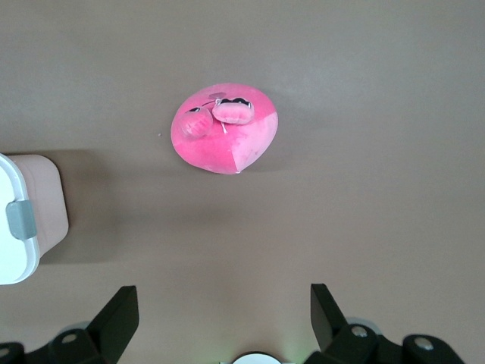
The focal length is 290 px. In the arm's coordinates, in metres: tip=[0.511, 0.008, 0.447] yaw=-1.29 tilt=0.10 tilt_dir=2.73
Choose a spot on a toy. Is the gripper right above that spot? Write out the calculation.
Toy: at (224, 125)
Going straight down, the gripper lands at: (251, 170)
Gap right in the picture ≈ -0.034 m
Gap up in the picture ≈ 0.089 m
Picture right, in the arm's axes = (cos(yaw), sin(yaw)) = (cos(-1.29), sin(-1.29)) = (0.277, -0.961)
Picture up, in the arm's axes = (-sin(yaw), cos(yaw)) = (0.961, 0.277)
Move = gap right × picture right + gap up × picture up = -0.034 × (0.277, -0.961) + 0.089 × (0.961, 0.277) = (0.076, 0.057) m
New position = tip + move = (0.511, 0.008) + (0.076, 0.057) = (0.587, 0.065) m
Length of the move = √(0.076² + 0.057²) = 0.095 m
Lined up (within 0.02 m)? 0.095 ≥ 0.02, so no
